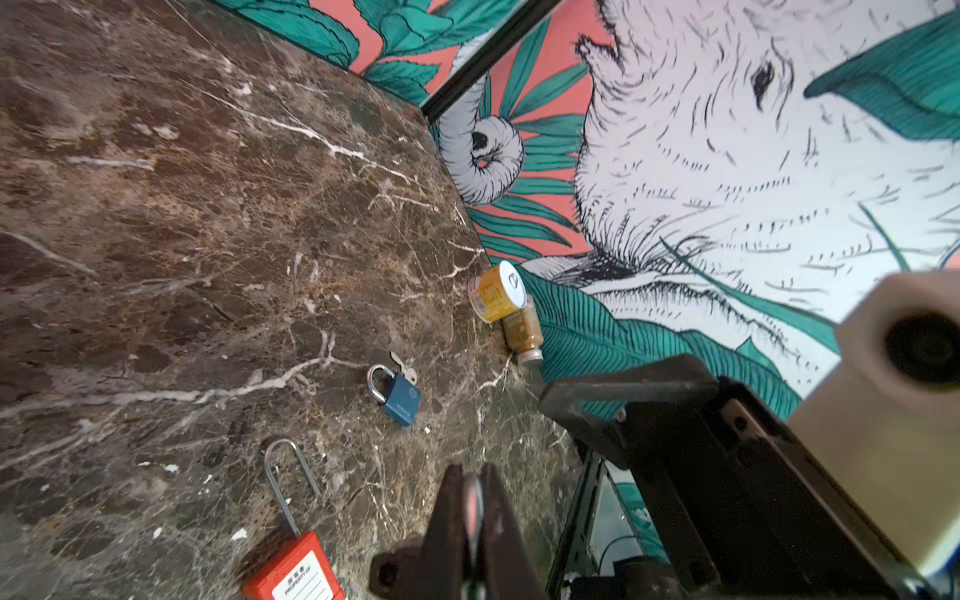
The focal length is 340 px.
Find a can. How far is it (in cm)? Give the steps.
Location: (498, 292)
Edges: (472, 307), (520, 279)
Span in pixels = √((520 - 472)² + (307 - 279)²) = 56 px
Real span ≈ 8.8 cm
Depth = focal length × real span / span in pixels = 340 × 8.8 / 56 = 53.4 cm
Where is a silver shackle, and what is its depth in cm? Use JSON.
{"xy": [281, 501], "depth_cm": 22.2}
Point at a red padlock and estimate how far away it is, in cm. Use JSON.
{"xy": [295, 576], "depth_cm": 20.1}
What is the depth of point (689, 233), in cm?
55.7
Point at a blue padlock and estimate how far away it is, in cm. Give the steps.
Location: (401, 403)
Edges: (369, 369), (415, 414)
Span in pixels = √((415 - 369)² + (414 - 369)²) = 64 px
Real span ≈ 6.1 cm
Depth = focal length × real span / span in pixels = 340 × 6.1 / 64 = 32.4 cm
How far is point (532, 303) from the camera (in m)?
0.583
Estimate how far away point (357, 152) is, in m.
0.451
